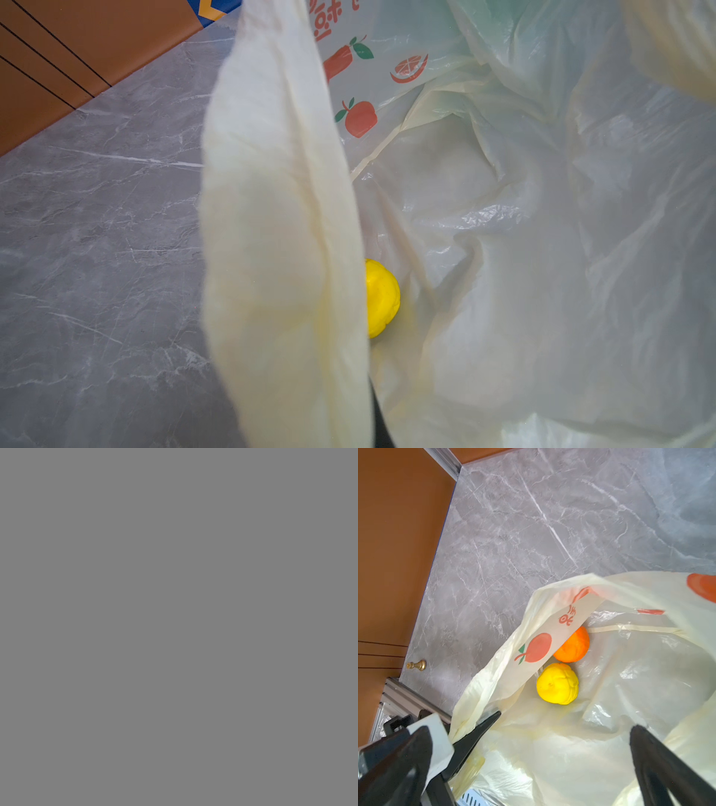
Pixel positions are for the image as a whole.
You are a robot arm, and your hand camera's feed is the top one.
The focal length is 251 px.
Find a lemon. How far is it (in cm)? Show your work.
Location: (381, 299)
Edge pixels: (382, 265), (384, 328)
Apparent span = √((384 − 382)² + (328 − 265)²) = 63 px
Physical span ≈ 5.6 cm
Depth = focal length × physical span / apparent span = 251 × 5.6 / 63 = 22.3 cm
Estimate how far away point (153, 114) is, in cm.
40.4
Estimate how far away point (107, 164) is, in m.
0.382
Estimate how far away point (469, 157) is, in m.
0.301
